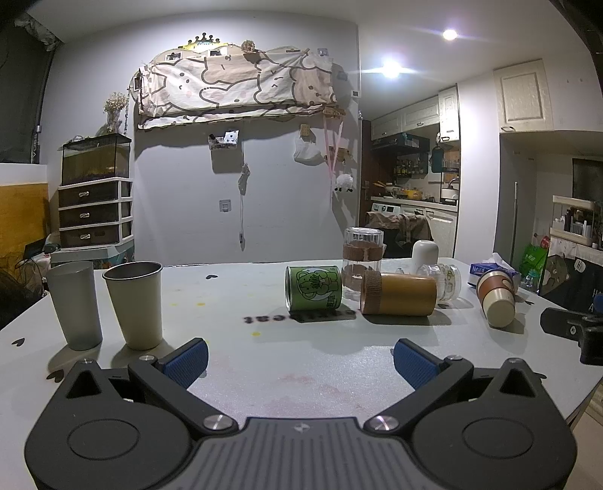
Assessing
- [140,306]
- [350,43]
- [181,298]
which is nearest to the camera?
[140,306]

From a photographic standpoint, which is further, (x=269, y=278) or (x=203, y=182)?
(x=203, y=182)

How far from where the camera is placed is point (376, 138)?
10.285ft

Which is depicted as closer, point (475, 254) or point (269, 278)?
point (269, 278)

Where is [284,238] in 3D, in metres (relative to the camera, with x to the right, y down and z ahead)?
(-0.077, -0.176, 1.328)

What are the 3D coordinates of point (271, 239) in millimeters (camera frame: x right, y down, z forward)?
(-137, -170, 1318)

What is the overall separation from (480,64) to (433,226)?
4.601 feet

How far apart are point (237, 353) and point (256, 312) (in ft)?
0.410

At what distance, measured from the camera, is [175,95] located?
0.987m

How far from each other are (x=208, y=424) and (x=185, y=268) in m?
0.675

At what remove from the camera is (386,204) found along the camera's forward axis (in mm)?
3017

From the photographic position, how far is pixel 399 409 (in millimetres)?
67

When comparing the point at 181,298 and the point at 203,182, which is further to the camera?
the point at 203,182

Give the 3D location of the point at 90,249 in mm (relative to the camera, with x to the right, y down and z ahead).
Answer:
(-822, -102, 876)

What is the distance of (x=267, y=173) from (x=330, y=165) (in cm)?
29.8

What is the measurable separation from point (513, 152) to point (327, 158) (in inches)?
54.42

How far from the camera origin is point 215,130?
3.633 ft

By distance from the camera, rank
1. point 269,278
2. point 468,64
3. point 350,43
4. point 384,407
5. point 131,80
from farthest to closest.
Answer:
1. point 468,64
2. point 350,43
3. point 131,80
4. point 269,278
5. point 384,407

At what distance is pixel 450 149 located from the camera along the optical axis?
2.097 metres

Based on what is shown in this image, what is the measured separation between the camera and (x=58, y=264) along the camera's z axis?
2.793 ft

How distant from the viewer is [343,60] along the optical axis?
1116 millimetres

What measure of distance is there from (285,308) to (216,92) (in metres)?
1.099

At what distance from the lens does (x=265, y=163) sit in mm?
1213
